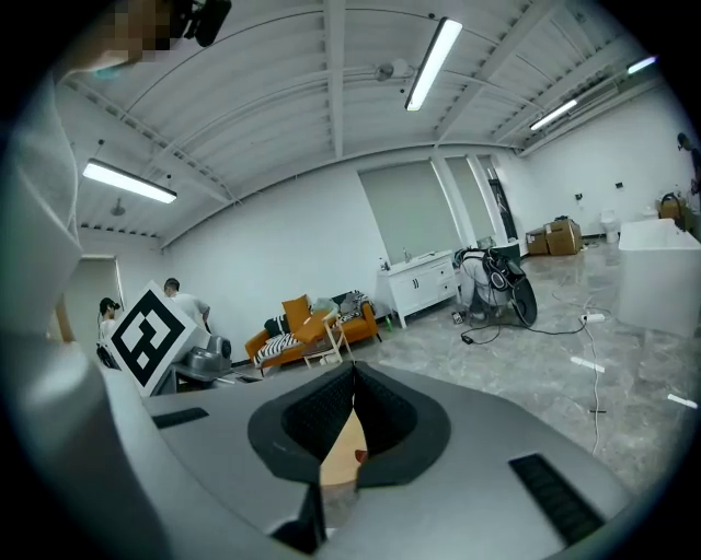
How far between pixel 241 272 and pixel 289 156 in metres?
1.991

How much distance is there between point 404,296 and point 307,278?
146.2cm

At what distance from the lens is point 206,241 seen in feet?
7.574

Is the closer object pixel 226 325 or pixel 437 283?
pixel 437 283

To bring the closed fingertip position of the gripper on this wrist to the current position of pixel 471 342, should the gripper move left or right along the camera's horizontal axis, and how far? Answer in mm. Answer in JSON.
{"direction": "right", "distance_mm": 1095}

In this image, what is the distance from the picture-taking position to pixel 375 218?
101.18 inches

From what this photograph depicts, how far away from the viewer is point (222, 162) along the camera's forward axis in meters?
1.566

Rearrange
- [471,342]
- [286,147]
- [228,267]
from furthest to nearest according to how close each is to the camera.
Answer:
[228,267] > [286,147] > [471,342]

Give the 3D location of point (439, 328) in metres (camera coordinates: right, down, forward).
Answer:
(1.007, 0.549, 1.774)

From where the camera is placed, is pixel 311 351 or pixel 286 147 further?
pixel 286 147

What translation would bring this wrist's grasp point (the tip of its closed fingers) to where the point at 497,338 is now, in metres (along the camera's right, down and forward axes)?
(1.296, 0.454, 1.052)

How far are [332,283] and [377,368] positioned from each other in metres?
2.449

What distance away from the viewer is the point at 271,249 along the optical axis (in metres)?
2.427

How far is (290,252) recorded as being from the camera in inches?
96.60

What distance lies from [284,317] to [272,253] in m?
1.038

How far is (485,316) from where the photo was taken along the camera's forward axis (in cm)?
153.6

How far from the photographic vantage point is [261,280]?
7.977ft

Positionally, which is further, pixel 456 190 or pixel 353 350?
pixel 456 190

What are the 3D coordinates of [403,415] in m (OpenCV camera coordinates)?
(0.023, 0.063, 0.064)

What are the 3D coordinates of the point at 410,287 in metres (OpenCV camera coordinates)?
(0.745, 0.067, 2.119)

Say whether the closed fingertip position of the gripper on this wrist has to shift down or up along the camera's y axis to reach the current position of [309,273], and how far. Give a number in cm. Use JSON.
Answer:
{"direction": "up", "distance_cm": 17.7}

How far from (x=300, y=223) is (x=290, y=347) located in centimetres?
181.4

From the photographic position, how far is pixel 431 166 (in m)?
2.679

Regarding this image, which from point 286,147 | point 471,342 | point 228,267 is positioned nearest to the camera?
point 471,342

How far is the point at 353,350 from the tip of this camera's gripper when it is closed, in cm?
207.9

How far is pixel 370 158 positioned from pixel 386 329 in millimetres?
2865

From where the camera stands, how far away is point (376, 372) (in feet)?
0.306
